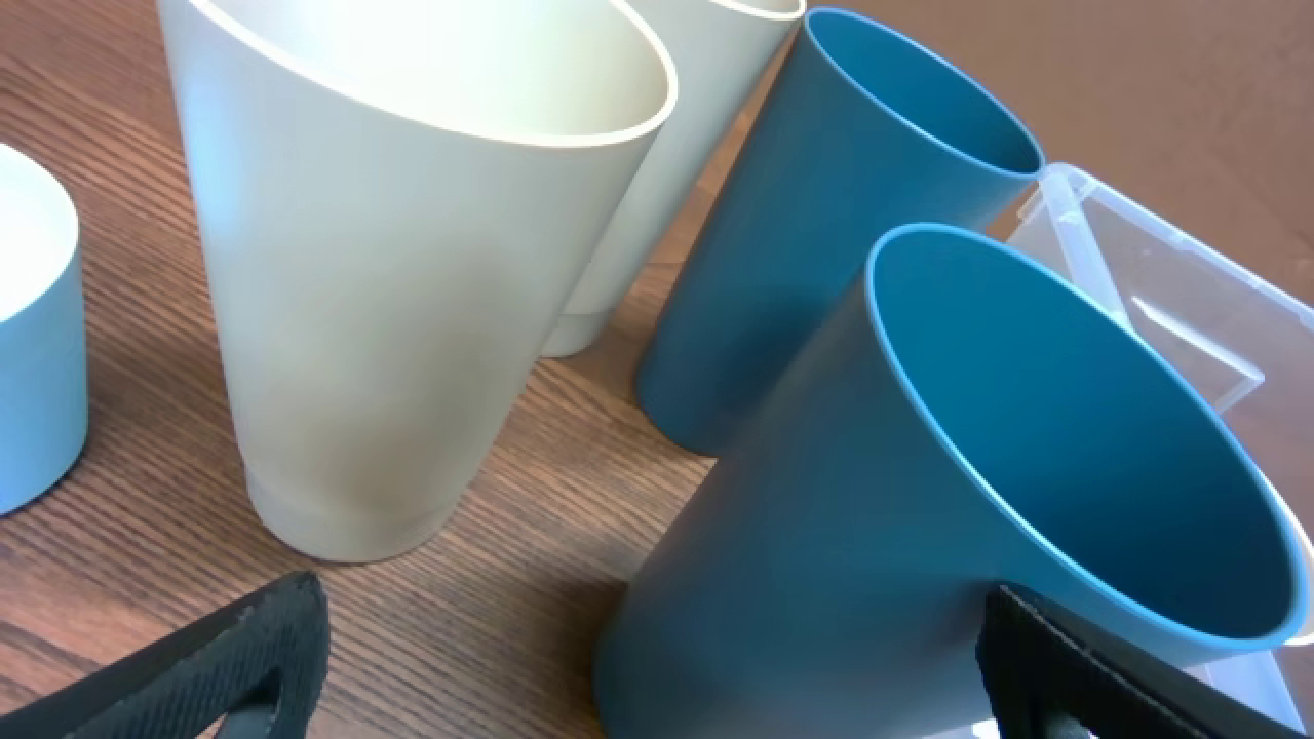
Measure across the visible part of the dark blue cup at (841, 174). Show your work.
Real size: about 17.3 cm
Edges: (639, 378), (951, 65)
Apparent size = sqrt((951 - 639)^2 + (378 - 65)^2) = 442 px
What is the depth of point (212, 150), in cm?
10.8
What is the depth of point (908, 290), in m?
0.149
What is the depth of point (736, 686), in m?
0.145
